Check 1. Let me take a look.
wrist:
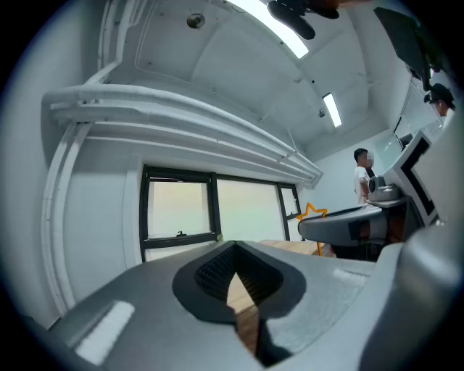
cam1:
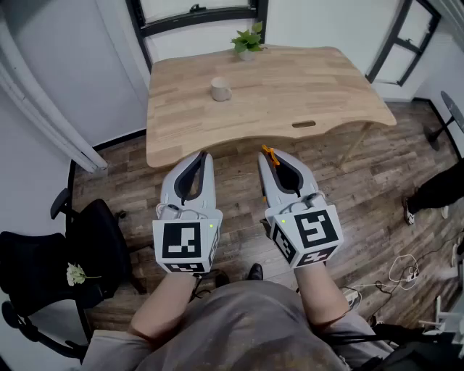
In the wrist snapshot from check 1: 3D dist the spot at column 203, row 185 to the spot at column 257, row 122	5.4 feet
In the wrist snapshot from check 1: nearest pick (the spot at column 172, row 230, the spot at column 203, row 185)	the spot at column 172, row 230
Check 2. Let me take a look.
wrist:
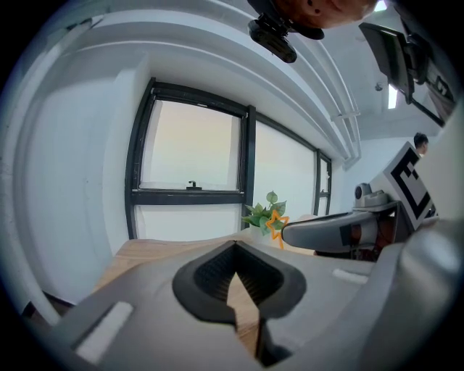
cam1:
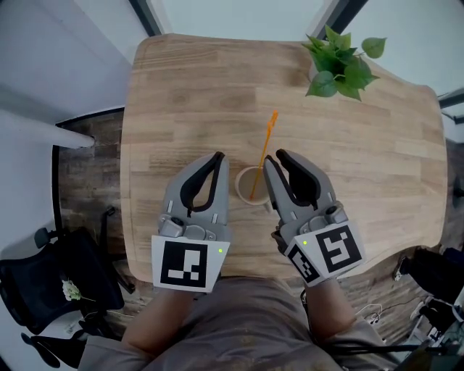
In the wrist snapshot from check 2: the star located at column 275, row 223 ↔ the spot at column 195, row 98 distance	3.2 feet
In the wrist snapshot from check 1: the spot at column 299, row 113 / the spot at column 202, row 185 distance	8.9 feet
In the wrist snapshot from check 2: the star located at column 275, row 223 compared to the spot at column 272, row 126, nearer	the star located at column 275, row 223
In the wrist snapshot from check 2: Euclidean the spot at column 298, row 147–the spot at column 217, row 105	4.1 feet
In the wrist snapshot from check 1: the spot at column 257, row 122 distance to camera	6.6 feet
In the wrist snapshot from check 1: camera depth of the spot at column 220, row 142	4.2 feet
